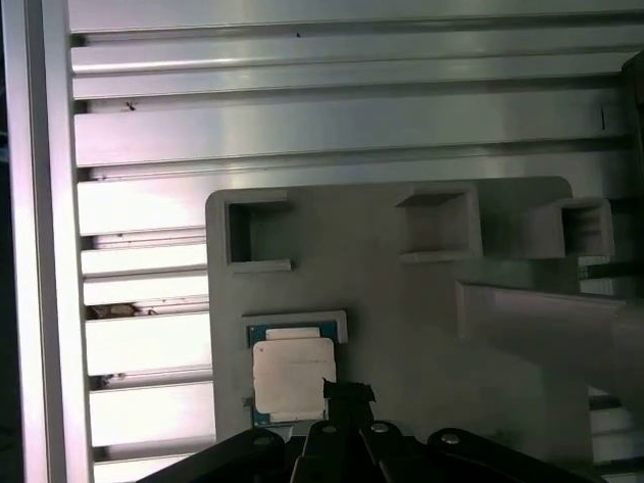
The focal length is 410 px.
Q1. Work out how far the tray near [405, 302] is from the camera's viewpoint.
[a] 388 millimetres
[b] 232 millimetres
[c] 138 millimetres
[d] 83 millimetres
A1. [b] 232 millimetres

Q2. In terms of distance from the camera, does the point at [621, 277] exceed the cpu near [291, 376]?
[a] Yes
[b] No
A2. [a] Yes

Q3. Estimate how far the tray near [405, 302] lies from the cpu near [291, 376] in the physical scene.
[a] 36 millimetres
[b] 76 millimetres
A3. [b] 76 millimetres

Q4. distance from the point at [571, 331] to the point at [262, 359]?
[a] 356 millimetres
[b] 224 millimetres
[c] 141 millimetres
A4. [c] 141 millimetres

Q5. How much more remote from the camera is the point at [457, 56] than the point at [571, 331]?
[a] 16 millimetres
[b] 114 millimetres
[c] 30 millimetres
[d] 59 millimetres
A5. [b] 114 millimetres

Q6. So how far away from us is the point at [262, 359] in this picture?
[a] 102 millimetres
[b] 211 millimetres
A6. [b] 211 millimetres

